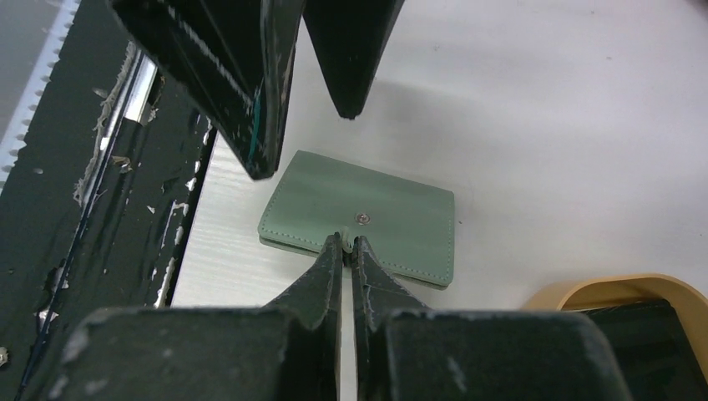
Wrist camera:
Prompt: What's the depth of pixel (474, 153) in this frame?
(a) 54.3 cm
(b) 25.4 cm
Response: b

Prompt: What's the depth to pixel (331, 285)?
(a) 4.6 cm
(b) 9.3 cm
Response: b

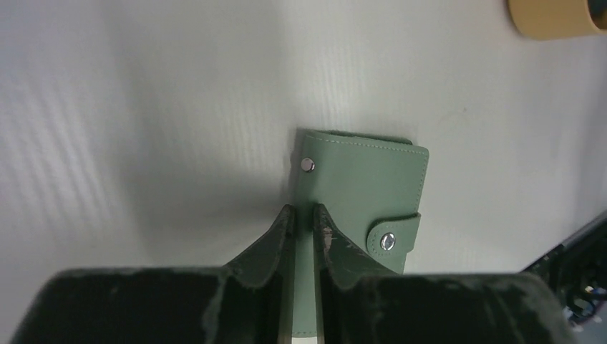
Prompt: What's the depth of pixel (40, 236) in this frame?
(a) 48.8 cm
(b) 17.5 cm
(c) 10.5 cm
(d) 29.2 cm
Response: c

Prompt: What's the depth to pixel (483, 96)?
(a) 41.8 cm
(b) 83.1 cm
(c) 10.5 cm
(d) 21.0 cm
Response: d

